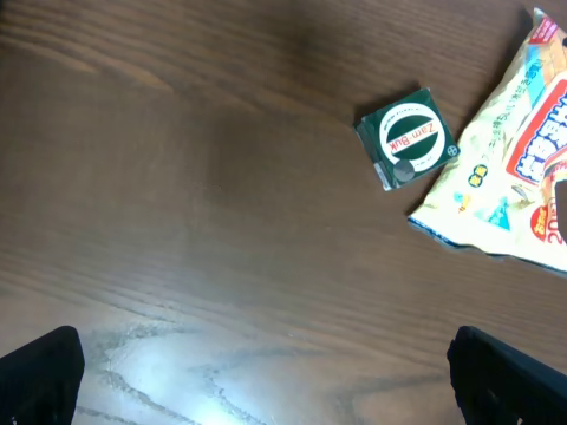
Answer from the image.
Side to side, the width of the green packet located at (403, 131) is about 2.6 in.
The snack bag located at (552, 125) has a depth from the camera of 11.2 in.
